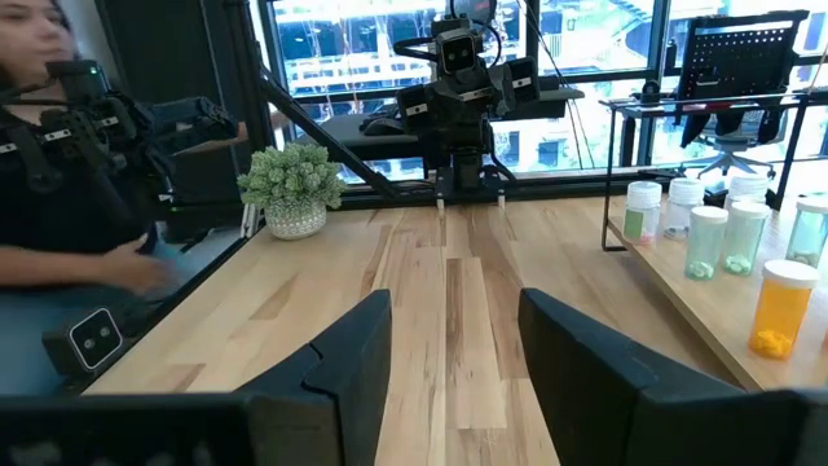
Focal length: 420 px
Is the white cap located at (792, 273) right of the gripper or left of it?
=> Right
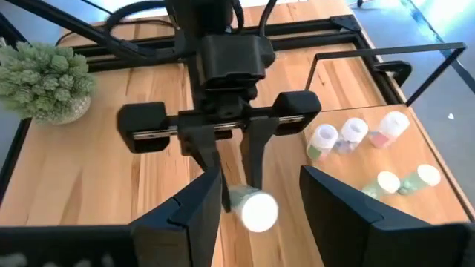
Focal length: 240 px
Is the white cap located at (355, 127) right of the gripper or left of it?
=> Right
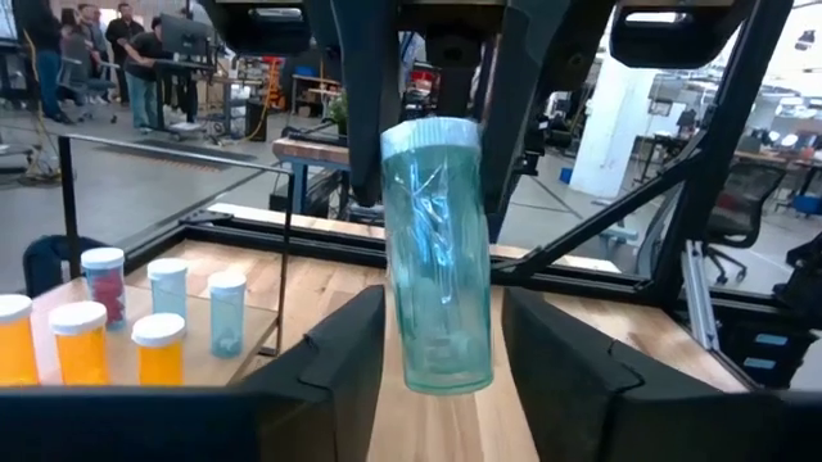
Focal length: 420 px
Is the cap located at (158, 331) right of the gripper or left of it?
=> Left
